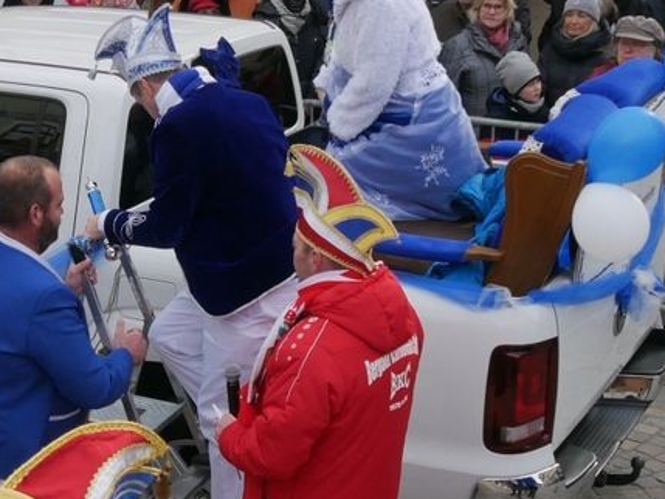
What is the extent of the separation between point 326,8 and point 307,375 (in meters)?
6.41

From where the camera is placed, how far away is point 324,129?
23.9 ft

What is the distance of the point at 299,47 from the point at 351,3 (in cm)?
357

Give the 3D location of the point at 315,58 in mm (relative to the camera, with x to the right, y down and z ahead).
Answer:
(-122, -1253, 10414)

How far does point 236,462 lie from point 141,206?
1245 millimetres

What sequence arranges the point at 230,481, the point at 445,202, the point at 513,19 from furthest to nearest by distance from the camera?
the point at 513,19, the point at 445,202, the point at 230,481

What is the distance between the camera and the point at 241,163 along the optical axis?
5317 mm

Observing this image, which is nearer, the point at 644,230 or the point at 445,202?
the point at 644,230

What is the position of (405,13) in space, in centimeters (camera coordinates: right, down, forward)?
(29, -98, 670)

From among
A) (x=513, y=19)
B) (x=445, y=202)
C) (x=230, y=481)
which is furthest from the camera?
(x=513, y=19)

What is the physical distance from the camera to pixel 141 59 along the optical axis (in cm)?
563

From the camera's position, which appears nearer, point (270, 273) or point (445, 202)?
point (270, 273)

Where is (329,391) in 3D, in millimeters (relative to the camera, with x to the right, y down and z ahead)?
(-9, 396, 4381)

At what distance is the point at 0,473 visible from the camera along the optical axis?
4.80 meters

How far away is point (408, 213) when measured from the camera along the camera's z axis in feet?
22.2

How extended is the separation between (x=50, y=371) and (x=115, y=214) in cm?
80

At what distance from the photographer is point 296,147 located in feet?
17.1

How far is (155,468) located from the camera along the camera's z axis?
2.95 metres

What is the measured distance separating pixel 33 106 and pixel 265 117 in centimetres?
107

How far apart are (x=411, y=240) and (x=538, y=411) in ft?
2.46

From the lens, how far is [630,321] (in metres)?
6.28

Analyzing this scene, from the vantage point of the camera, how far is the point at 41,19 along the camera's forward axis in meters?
7.00
